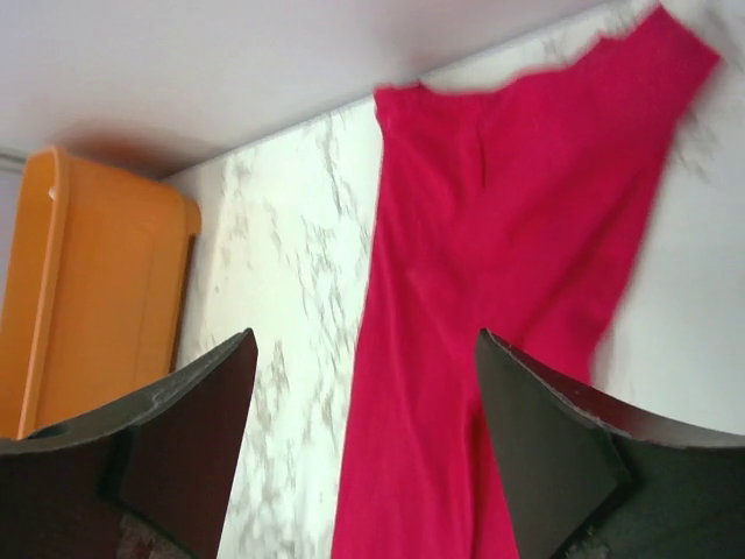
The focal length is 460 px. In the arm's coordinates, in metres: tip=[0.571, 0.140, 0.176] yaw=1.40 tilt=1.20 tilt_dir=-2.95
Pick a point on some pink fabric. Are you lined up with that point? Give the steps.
Pink fabric: pixel (518, 189)
Spot straight below the gripper: (551, 352)
Error right in the image ≈ -0.005 m
Error up in the image ≈ 0.096 m
Image right, in the arm's axes = (cos(yaw), sin(yaw)) = (cos(1.40), sin(1.40)) = (0.170, 0.985)
Image up, in the arm's axes = (-sin(yaw), cos(yaw)) = (-0.985, 0.170)
Move = error right × image right + error up × image up = -0.005 × (0.170, 0.985) + 0.096 × (-0.985, 0.170) = (-0.095, 0.011) m
Goal = tip + move = (0.571, 0.140) + (-0.095, 0.011) = (0.476, 0.151) m
Length of the move = √((-0.095)² + 0.011²) = 0.096 m
Lined up (within 0.02 m)? 0.096 ≥ 0.02, so no
